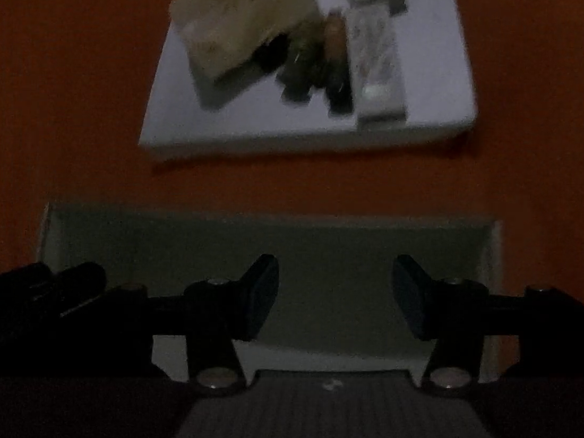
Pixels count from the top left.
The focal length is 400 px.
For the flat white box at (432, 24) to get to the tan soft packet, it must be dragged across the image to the left.
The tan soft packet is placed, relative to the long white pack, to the left in this shot.
